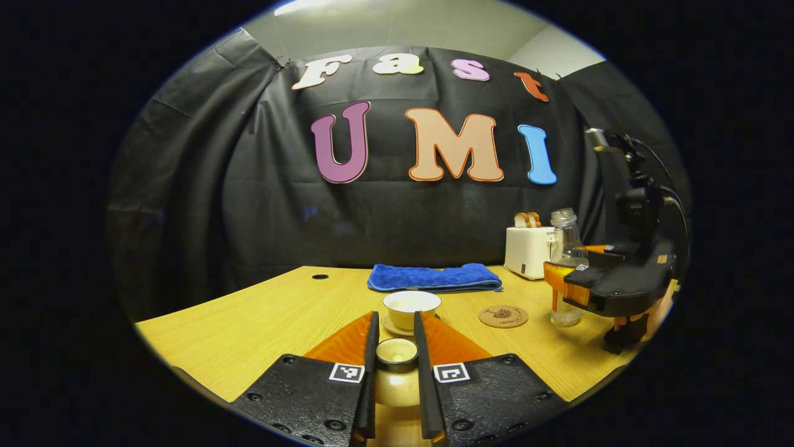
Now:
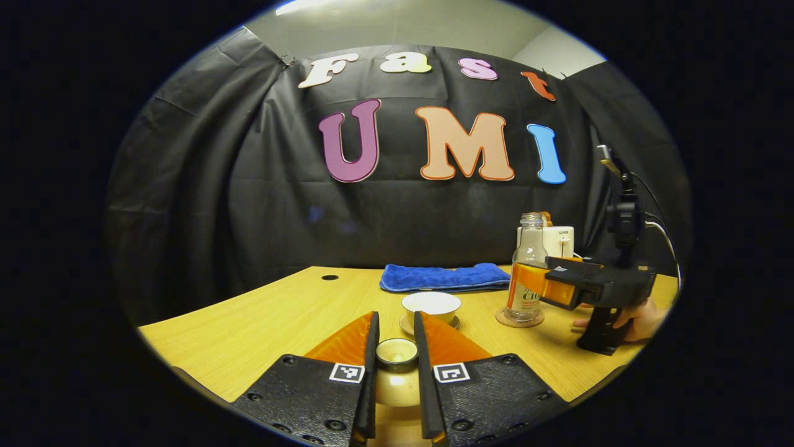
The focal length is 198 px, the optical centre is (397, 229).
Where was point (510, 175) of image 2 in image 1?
[499, 176]
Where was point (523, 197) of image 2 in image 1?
[512, 197]
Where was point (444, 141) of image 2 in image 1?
[433, 142]
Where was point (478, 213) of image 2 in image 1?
[467, 213]
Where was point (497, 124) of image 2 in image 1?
[488, 125]
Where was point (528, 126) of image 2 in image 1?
[519, 127]
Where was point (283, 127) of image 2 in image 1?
[276, 128]
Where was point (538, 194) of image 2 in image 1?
[528, 194]
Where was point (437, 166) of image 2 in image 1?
[425, 167]
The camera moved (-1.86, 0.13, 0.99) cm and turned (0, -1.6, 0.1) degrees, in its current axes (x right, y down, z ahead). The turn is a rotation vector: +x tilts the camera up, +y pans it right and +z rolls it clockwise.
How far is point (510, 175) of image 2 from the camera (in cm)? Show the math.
Match in image 1: (499, 176)
Lens distortion: too large to triangulate
Estimated depth: about 59.1 cm
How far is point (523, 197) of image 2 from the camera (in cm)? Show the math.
Match in image 1: (512, 197)
Lens distortion: too large to triangulate
Estimated depth: about 59.4 cm
